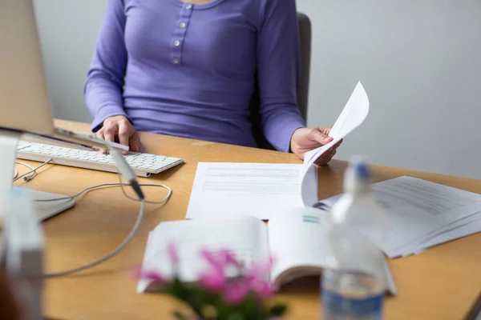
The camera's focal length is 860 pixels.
(1) Give the depth of the spot at (470, 227) relative to the camera. Use feet.
Solution: 4.1
(2) How far do you reckon the open book @ (245, 243) is from the spot at (470, 227)? Use feet.
Solution: 1.1
(3) how much further is the spot at (156, 110) than the white computer keyboard @ (94, 158) from the cam
Use feet.
Solution: 1.0
(4) What is the distance between the white computer keyboard @ (94, 158) and the printed document @ (268, 177), measured point to point? Use feet.
Solution: 1.0
